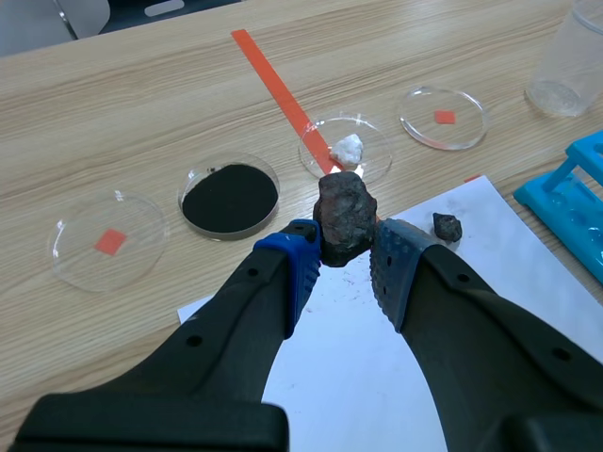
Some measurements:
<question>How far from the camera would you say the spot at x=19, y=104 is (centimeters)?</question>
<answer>Its depth is about 37.4 centimeters.</answer>
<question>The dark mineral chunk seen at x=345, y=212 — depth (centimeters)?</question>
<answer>It's 13.5 centimeters away.</answer>
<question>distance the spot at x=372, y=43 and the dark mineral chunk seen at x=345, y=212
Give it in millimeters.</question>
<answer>The distance is about 392 millimeters.</answer>
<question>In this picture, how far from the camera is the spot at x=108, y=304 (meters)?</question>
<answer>Its depth is about 0.271 meters.</answer>
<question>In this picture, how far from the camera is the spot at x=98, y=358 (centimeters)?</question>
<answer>About 25.1 centimeters.</answer>
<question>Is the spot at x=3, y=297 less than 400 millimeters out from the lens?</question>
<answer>Yes</answer>
